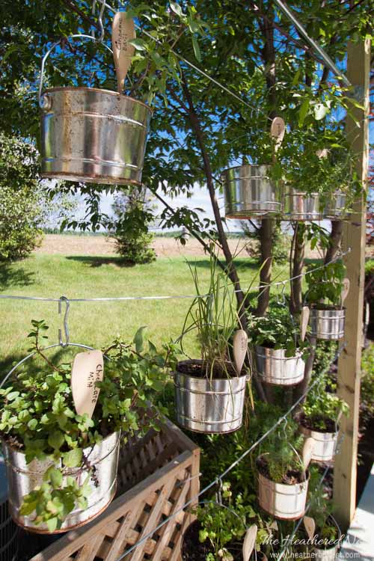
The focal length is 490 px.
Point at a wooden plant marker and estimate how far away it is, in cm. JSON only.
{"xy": [122, 46], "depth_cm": 93.1}
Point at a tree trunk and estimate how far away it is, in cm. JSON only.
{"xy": [297, 268], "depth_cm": 254.0}
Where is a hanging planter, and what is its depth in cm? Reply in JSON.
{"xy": [93, 129], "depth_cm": 93.4}
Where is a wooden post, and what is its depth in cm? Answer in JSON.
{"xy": [356, 294], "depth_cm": 204.1}
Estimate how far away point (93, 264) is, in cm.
367.7
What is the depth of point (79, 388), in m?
0.901
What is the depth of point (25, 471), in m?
0.892
